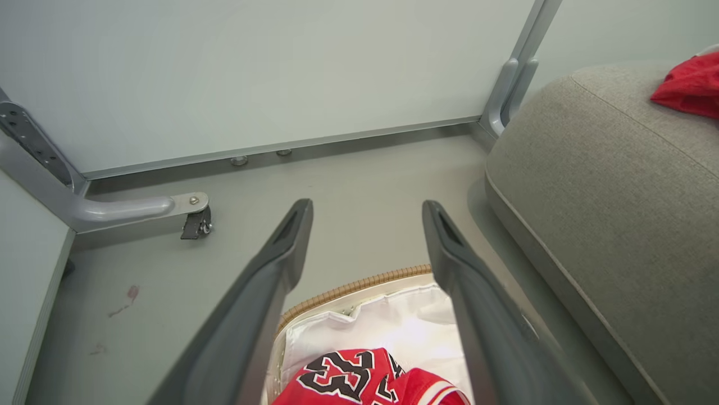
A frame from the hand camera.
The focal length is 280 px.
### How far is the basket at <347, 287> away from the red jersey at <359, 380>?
3.7 inches

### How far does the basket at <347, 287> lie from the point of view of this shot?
12.8 inches

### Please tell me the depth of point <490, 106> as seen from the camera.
28.4 inches

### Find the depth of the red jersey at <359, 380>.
10.9 inches

